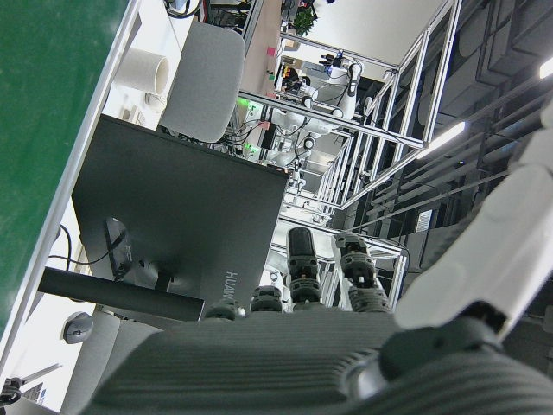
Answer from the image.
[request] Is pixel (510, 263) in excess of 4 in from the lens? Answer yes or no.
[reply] No.
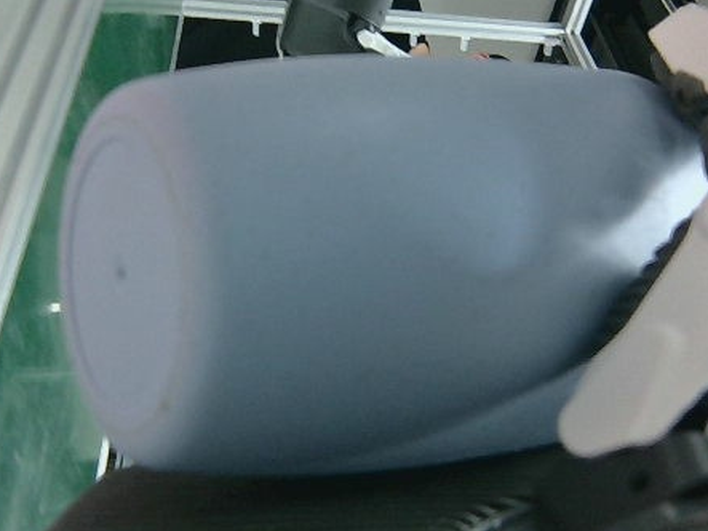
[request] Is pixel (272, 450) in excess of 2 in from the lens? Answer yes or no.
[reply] Yes.
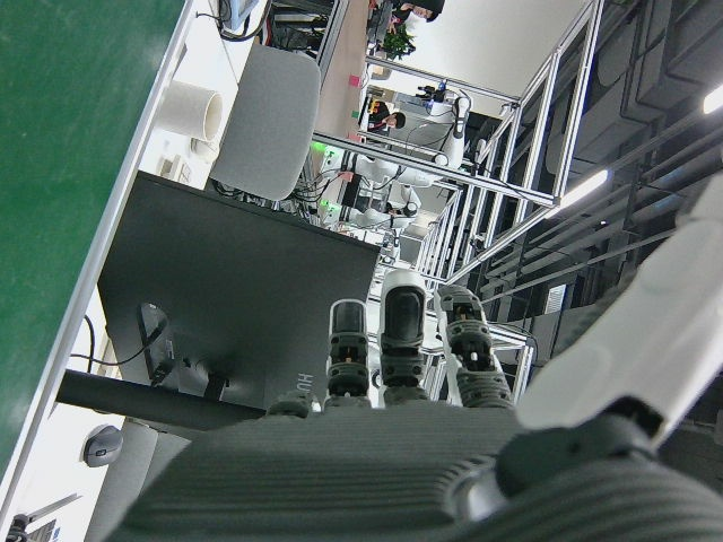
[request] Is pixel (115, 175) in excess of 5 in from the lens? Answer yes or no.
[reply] Yes.
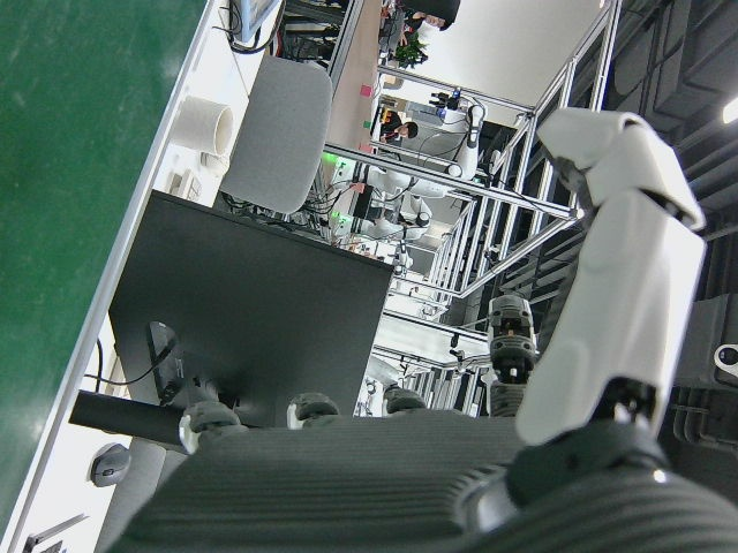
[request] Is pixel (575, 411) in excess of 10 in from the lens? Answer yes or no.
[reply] No.
